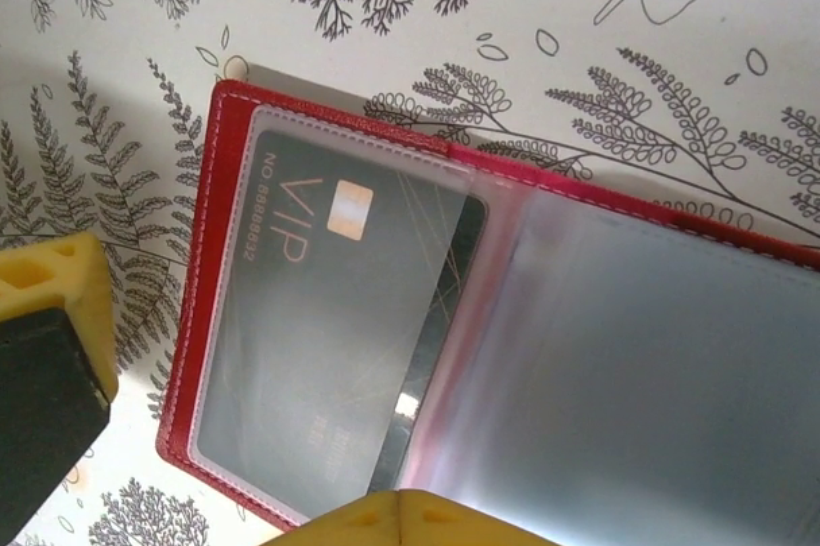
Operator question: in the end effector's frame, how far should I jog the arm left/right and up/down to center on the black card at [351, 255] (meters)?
Move the gripper 0.010 meters left and 0.036 meters up.
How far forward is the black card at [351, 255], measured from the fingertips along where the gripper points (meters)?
Roughly 0.038 meters.
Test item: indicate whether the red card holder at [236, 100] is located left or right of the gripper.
Left, that's it.
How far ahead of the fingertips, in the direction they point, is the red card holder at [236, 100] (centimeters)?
About 6.3 centimeters along the axis.
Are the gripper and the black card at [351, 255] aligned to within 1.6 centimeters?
no
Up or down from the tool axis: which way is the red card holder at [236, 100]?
You'd move up.
